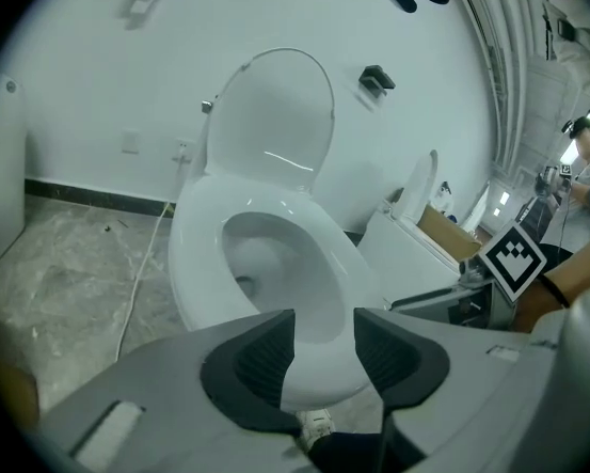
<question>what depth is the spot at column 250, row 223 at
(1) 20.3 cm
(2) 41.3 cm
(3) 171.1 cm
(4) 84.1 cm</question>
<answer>(2) 41.3 cm</answer>
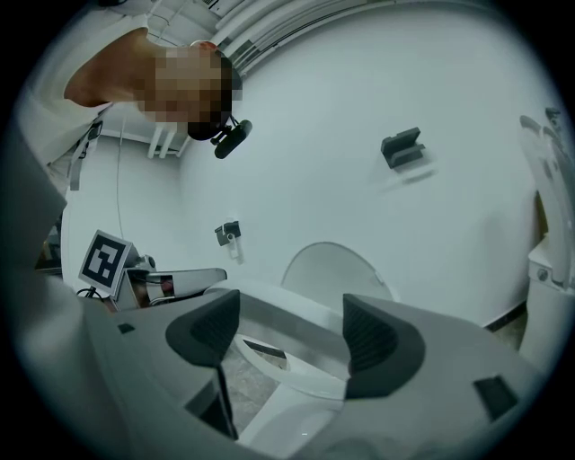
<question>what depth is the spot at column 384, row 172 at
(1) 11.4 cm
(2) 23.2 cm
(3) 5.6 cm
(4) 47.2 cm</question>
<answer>(4) 47.2 cm</answer>
